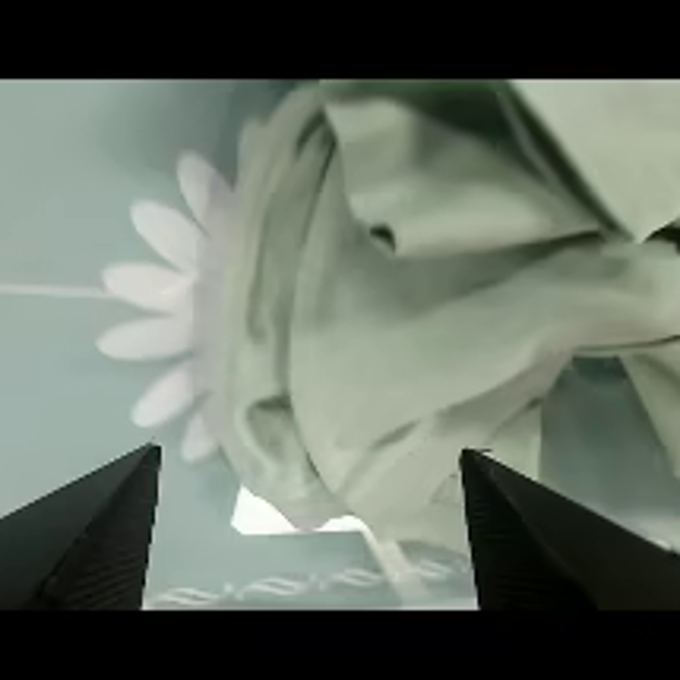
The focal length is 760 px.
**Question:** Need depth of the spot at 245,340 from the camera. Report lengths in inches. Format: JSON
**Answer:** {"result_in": 10}

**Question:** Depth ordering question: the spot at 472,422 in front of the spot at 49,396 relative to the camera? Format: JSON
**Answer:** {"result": false}

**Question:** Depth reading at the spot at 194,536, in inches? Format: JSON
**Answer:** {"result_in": 11}

